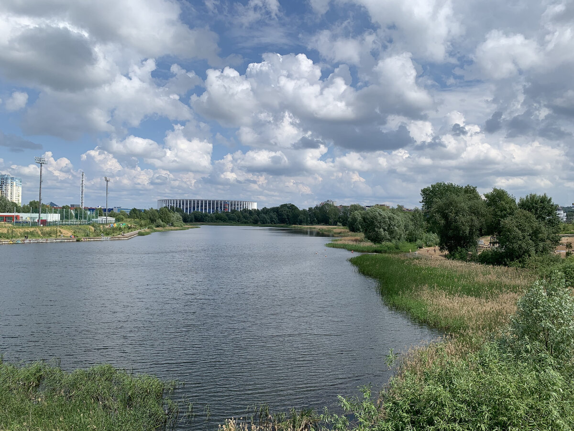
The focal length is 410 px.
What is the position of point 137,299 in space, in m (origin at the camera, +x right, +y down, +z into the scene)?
(-12.34, 6.87, 33.38)

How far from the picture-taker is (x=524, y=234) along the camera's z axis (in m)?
43.6

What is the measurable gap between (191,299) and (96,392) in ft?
62.5

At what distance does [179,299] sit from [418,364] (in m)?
22.2

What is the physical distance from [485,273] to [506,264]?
379 inches

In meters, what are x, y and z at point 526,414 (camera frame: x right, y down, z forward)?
(5.16, 4.29, 8.74)

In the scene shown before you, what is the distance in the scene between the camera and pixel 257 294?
3609 cm

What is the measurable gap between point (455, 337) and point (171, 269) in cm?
3908

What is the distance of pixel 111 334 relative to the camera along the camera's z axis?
23.2 meters

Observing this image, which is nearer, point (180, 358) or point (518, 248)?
point (180, 358)

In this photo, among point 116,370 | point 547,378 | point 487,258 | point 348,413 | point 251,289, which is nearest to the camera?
point 547,378

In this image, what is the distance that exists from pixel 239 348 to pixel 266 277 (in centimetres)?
2481

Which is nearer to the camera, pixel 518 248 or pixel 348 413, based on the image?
pixel 348 413

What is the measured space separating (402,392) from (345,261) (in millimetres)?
52817

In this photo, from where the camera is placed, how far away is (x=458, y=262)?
158 ft

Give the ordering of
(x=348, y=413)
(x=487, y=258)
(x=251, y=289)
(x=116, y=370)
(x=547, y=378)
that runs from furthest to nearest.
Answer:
1. (x=487, y=258)
2. (x=251, y=289)
3. (x=116, y=370)
4. (x=348, y=413)
5. (x=547, y=378)

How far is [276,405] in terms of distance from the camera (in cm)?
1487

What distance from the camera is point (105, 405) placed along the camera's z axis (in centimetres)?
1374

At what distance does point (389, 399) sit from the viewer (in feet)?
38.1

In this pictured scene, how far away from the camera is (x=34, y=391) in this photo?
1481 cm

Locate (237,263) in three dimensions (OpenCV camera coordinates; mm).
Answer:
(-7375, 7090, 60438)

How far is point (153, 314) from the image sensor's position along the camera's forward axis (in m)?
28.0

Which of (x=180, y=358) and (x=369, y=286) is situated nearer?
(x=180, y=358)
